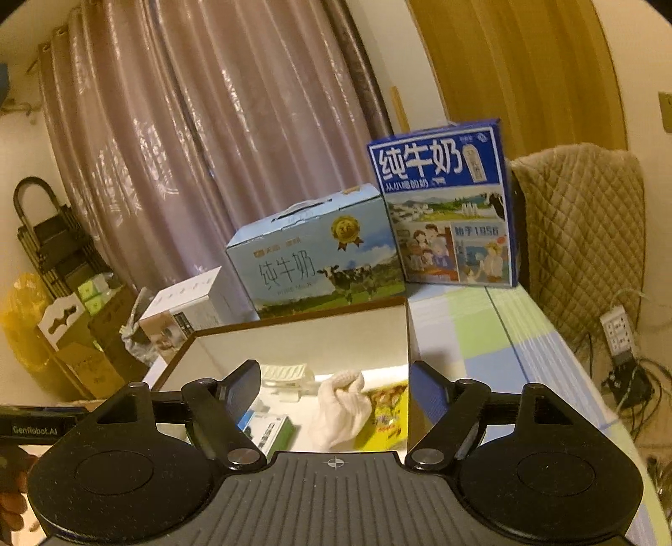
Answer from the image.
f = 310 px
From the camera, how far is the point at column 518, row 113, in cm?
47.1 centimetres

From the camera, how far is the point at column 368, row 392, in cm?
39.8 centimetres

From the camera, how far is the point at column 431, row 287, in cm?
58.4 centimetres

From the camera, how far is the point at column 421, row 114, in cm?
65.6 centimetres

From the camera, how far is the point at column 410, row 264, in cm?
59.0 centimetres

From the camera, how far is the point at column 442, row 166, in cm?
44.4 centimetres

